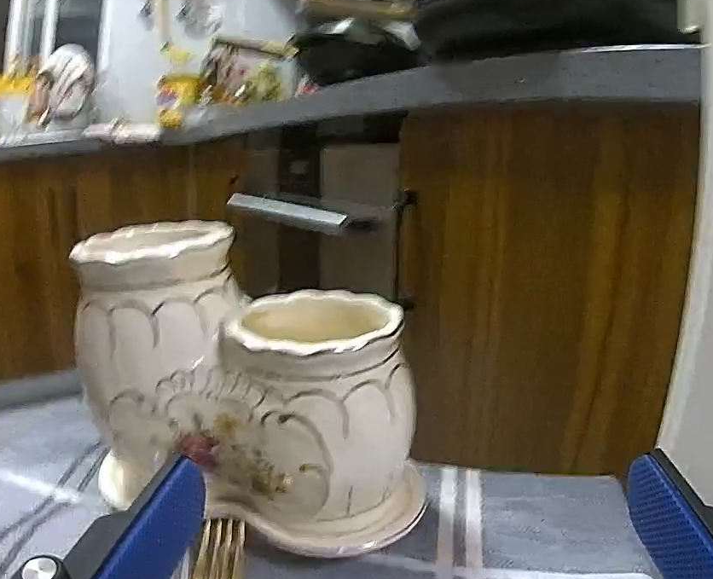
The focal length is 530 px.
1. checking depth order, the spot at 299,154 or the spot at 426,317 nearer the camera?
The spot at 426,317.
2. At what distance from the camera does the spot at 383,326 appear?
24.4 cm.
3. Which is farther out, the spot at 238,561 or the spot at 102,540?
The spot at 238,561.
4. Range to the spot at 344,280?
79.7 cm.
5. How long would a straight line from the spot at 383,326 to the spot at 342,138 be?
64.0 cm.
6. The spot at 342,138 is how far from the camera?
82.7 cm.
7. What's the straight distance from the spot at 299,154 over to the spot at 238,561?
75.2 cm.
